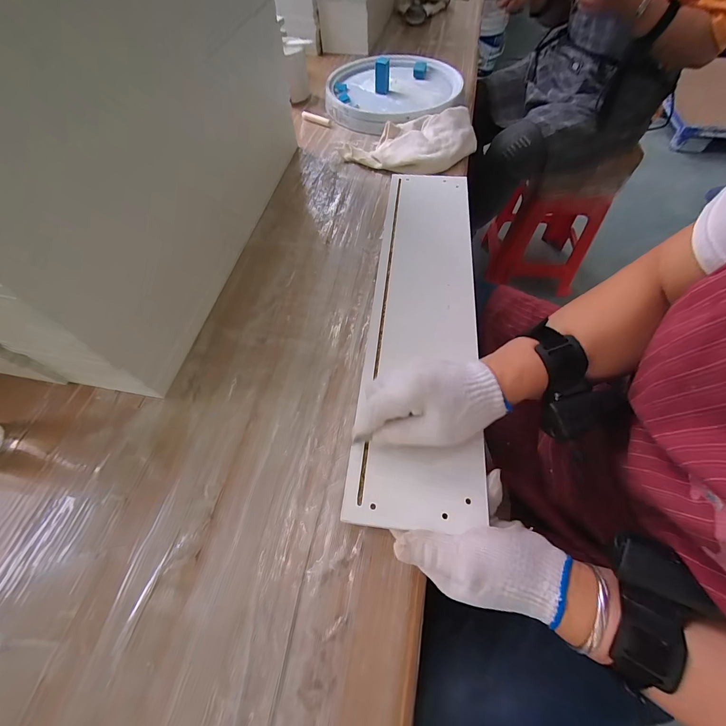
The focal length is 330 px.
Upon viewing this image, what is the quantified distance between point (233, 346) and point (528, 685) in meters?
0.468

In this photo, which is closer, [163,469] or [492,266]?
[163,469]

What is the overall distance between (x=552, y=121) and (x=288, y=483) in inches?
42.31

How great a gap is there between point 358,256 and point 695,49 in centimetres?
91.0

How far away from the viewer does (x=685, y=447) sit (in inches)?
8.51

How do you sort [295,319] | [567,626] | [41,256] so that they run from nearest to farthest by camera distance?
[567,626], [295,319], [41,256]

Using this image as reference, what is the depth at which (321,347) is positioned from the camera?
0.428 metres

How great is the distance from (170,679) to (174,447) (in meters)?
0.197

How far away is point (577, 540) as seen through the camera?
1.201 feet

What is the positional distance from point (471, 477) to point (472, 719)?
0.670ft

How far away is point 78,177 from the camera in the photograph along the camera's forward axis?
644 millimetres

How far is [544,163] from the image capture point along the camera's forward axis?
907 mm

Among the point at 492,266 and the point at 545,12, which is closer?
the point at 545,12

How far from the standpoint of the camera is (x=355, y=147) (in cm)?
66.6

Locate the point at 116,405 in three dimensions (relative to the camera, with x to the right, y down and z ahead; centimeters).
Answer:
(-29.4, 5.1, 39.6)

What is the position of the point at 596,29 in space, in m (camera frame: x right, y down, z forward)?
(0.591, -0.845, 0.838)

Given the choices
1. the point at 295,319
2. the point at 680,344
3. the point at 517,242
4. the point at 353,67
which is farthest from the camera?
the point at 517,242

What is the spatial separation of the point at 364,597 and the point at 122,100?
0.836m

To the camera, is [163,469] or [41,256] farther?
[41,256]

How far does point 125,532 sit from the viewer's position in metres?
0.325

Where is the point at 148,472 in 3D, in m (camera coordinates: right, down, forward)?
(-0.229, 0.116, 0.352)

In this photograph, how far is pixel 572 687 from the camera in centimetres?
29.1

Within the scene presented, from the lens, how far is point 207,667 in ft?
0.899
